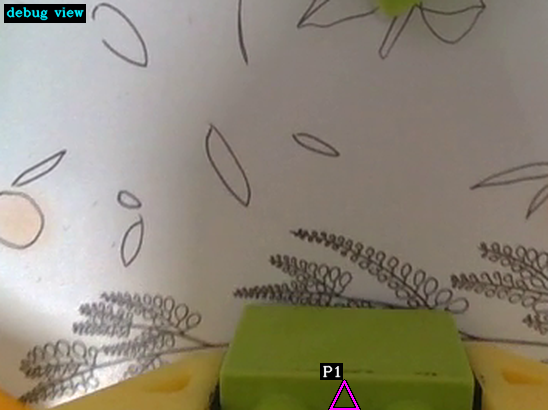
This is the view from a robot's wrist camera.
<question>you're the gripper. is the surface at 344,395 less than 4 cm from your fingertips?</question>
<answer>Yep.</answer>
